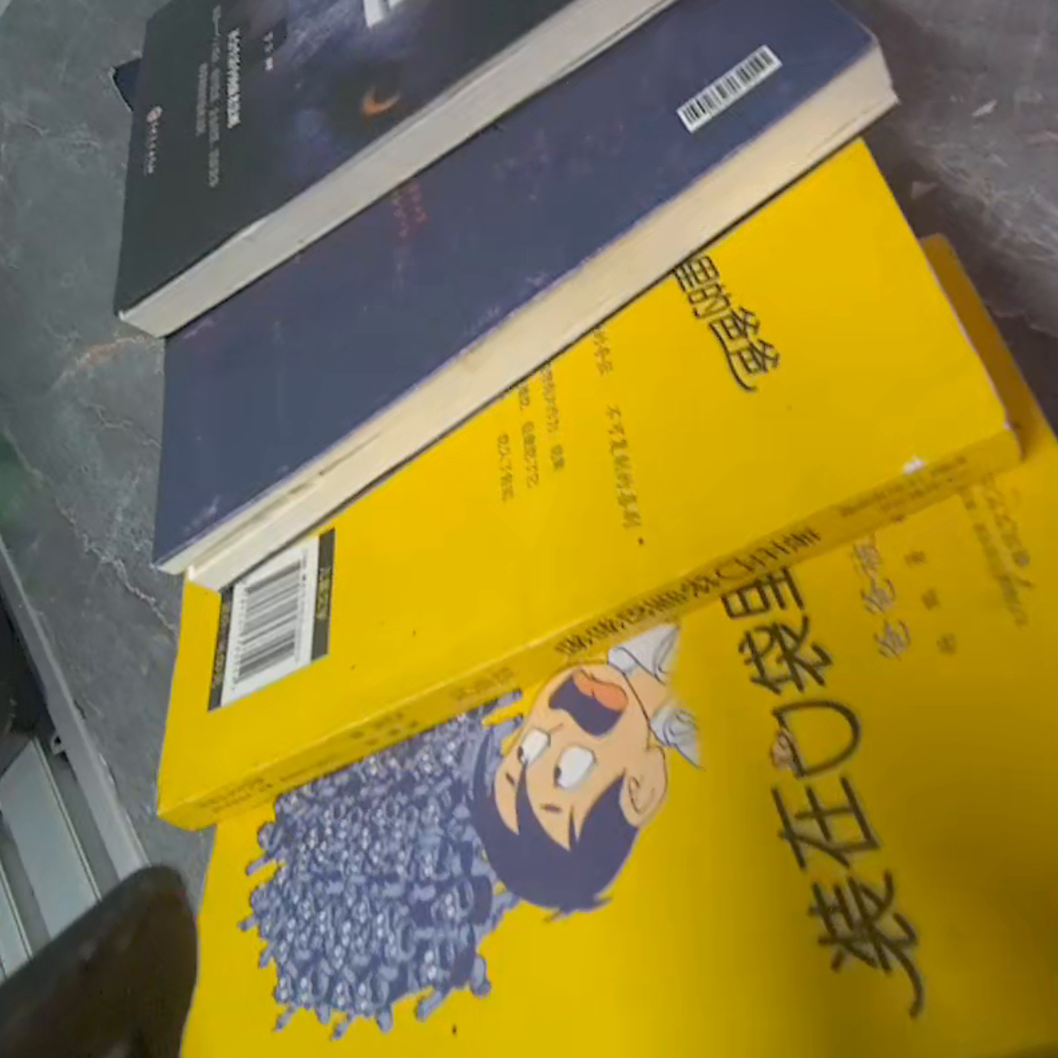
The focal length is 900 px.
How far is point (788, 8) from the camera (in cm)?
21.1
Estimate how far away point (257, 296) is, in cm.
26.7
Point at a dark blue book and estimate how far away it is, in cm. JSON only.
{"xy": [324, 375], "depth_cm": 23.5}
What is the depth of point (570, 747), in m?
0.18
